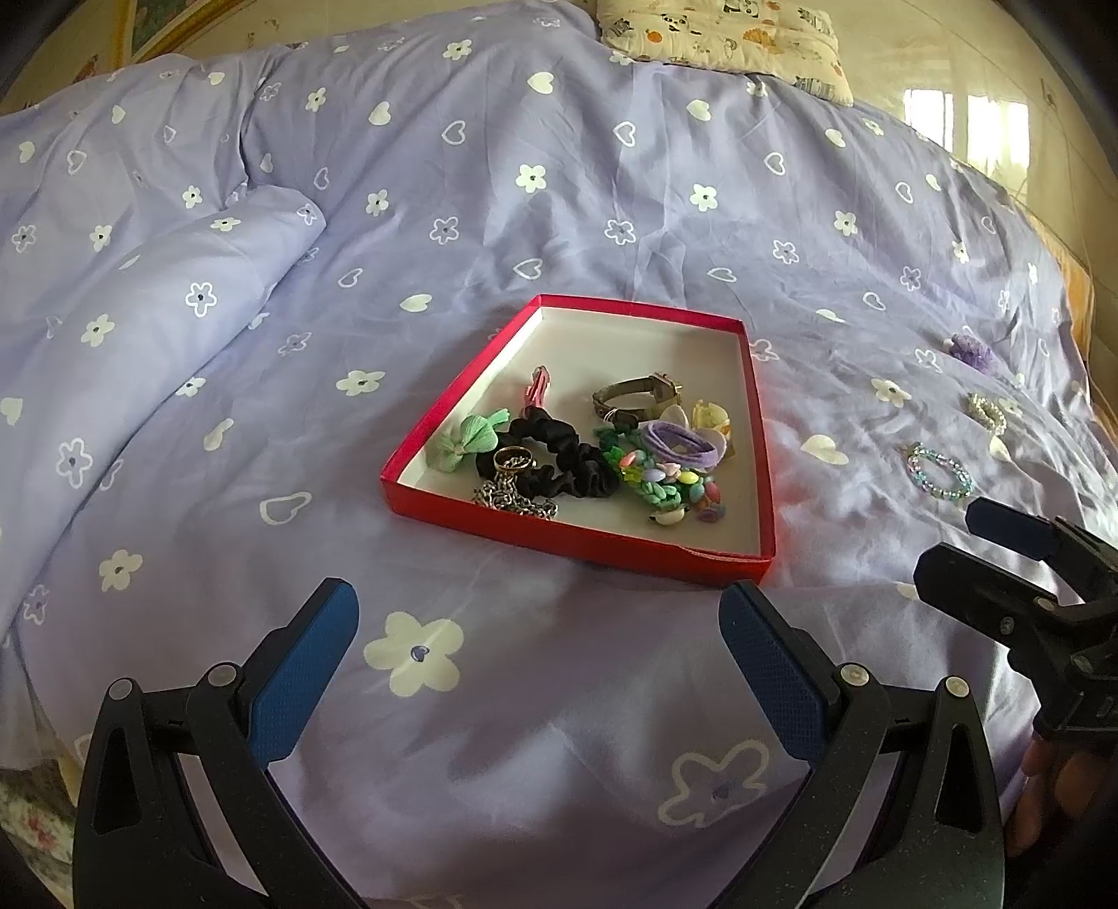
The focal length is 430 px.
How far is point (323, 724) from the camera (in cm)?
13.4
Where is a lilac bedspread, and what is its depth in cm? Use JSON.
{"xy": [253, 260], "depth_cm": 43.6}
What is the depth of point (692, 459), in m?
0.225
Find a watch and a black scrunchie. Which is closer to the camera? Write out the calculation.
Watch: at (665, 392), depth ≈ 29.9 cm
Black scrunchie: at (584, 475), depth ≈ 23.8 cm
Comparison: 23.8 < 29.9
Closer: black scrunchie
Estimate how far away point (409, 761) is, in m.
0.124
